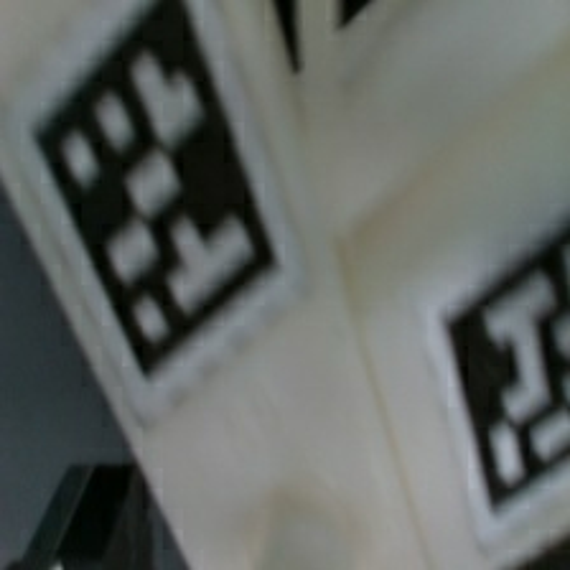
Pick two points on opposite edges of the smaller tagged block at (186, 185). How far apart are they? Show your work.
Real size ≈ 2.7 cm
Opposite edges: (56, 237), (264, 154)
Size in the image = √((264 - 56)² + (237 - 154)²) = 224 px
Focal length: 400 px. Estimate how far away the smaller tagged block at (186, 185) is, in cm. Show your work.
Depth = focal length · real size / size in the image = 400 · 2.7 / 224 = 4.8 cm
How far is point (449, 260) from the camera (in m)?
0.051
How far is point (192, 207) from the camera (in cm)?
4.9
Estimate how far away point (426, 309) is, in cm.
5.2
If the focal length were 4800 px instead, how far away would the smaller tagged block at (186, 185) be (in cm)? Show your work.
Depth = focal length · real size / size in the image = 4800 · 2.7 / 224 = 57.9 cm
